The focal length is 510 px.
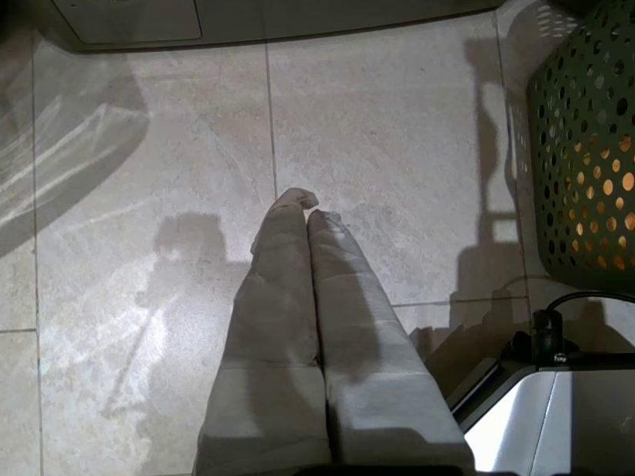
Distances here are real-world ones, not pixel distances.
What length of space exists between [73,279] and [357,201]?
401 mm

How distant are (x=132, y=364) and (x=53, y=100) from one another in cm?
38.2

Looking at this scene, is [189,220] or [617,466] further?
[189,220]

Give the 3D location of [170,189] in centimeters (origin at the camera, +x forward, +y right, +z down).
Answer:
(67.8, -20.2, -6.7)

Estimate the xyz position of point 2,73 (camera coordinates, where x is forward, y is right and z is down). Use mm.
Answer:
(665, -441, -232)

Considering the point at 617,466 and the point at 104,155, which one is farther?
the point at 104,155

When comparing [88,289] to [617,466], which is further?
[88,289]

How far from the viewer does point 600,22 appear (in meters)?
0.548

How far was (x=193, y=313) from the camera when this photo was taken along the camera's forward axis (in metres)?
0.664

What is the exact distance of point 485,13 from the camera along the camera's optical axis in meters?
0.754

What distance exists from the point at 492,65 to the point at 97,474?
779 millimetres

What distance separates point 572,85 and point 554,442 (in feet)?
1.269

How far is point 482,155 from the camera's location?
0.733m

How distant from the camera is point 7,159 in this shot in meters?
0.655

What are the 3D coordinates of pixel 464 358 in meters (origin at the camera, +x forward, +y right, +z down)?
(0.697, 0.193, 0.161)

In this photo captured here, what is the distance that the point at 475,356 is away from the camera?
0.698 metres

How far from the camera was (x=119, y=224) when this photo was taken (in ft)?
2.180

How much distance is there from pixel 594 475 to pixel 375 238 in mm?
359

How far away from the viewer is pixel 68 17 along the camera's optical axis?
584 millimetres

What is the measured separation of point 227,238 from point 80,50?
0.327 metres

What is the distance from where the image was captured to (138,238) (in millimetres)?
665
